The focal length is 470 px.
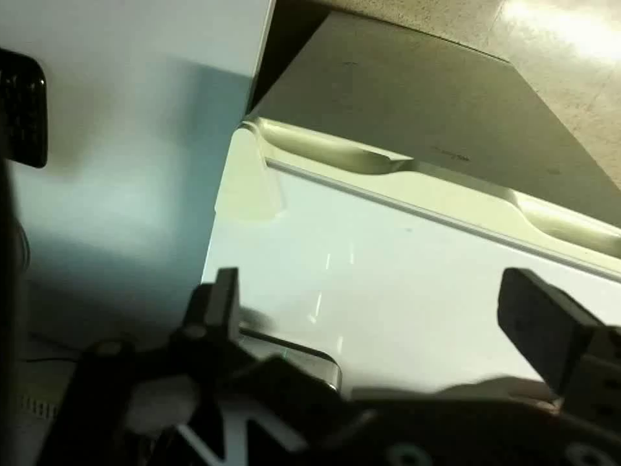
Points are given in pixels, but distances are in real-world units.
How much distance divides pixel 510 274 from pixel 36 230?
86.4 centimetres

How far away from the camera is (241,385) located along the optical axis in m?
0.090

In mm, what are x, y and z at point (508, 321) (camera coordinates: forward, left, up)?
(160, -65, -29)

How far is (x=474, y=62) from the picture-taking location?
1163mm

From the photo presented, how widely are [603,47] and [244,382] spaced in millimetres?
1469

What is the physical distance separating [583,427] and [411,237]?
46.0 cm

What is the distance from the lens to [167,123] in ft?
2.191

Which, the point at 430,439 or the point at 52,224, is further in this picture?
the point at 52,224

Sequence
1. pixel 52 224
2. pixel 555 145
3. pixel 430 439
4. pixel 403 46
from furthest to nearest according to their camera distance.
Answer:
pixel 403 46, pixel 52 224, pixel 555 145, pixel 430 439

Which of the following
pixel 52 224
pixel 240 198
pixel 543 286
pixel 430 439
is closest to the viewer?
pixel 430 439

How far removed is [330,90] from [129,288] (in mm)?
507

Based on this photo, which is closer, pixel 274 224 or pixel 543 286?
pixel 543 286

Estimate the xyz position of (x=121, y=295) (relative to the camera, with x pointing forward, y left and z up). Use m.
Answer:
(0.866, 0.353, -0.117)

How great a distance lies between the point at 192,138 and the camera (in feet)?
2.214

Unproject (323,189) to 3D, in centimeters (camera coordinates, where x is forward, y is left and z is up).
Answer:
(51.9, -1.4, 4.8)

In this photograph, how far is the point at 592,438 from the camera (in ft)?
0.251

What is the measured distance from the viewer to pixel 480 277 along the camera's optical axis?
0.543m

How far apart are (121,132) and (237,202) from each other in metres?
0.272

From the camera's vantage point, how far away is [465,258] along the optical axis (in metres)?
0.535

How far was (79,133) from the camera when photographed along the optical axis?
70.3 cm

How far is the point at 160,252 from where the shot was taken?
0.795m

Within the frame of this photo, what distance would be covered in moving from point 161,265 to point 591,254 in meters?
0.626

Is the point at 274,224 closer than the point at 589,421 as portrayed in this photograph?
No
